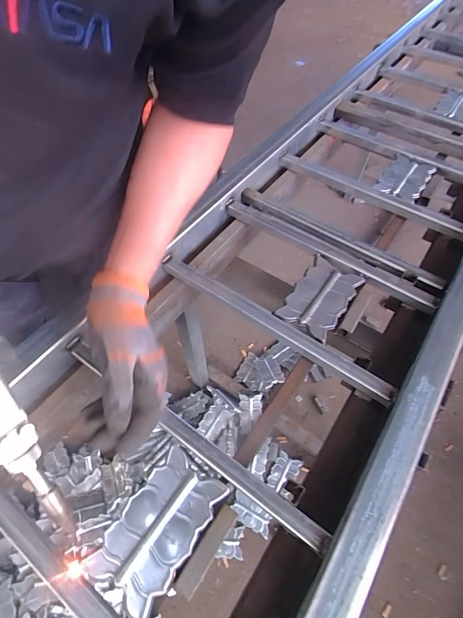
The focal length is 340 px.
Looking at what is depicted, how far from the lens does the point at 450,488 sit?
1.25 meters

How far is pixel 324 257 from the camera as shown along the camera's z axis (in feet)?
1.76

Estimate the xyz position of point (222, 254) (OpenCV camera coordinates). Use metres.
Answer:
(-0.015, -0.097, 0.602)

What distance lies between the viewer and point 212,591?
3.244ft

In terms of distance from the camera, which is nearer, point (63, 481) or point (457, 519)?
point (63, 481)

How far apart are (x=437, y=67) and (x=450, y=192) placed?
0.50 m

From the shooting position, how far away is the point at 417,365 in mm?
410

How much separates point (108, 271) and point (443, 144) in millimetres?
804

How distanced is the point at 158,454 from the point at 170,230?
35.60 inches

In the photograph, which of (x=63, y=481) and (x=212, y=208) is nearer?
(x=212, y=208)

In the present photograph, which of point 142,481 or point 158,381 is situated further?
point 142,481

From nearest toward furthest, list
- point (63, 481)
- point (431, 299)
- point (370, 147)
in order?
1. point (431, 299)
2. point (370, 147)
3. point (63, 481)

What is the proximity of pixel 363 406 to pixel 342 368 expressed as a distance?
56 mm

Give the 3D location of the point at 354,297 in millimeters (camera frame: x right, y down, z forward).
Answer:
(181, -17, 497)

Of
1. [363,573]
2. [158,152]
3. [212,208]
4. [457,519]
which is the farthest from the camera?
[457,519]

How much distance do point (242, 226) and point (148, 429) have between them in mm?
394

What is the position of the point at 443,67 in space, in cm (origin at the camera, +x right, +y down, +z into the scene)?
(60.1, -68.3, 95.9)

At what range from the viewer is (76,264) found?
41.0 centimetres

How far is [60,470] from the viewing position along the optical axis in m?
1.09

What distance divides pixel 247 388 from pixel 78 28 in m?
1.19

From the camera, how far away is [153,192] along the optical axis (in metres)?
0.36

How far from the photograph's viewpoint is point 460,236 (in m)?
0.57

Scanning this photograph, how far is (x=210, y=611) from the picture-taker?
0.96m
